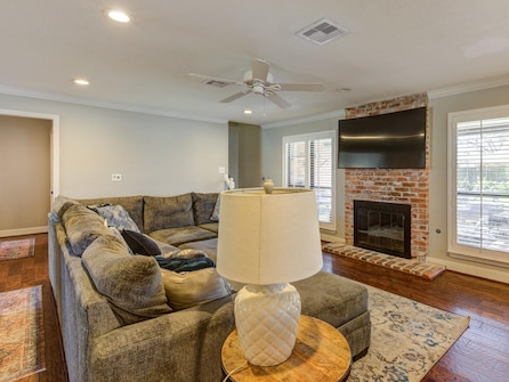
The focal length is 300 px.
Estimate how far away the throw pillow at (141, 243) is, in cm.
225.2
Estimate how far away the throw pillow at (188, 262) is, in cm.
171.6
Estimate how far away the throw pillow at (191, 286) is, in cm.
145.9
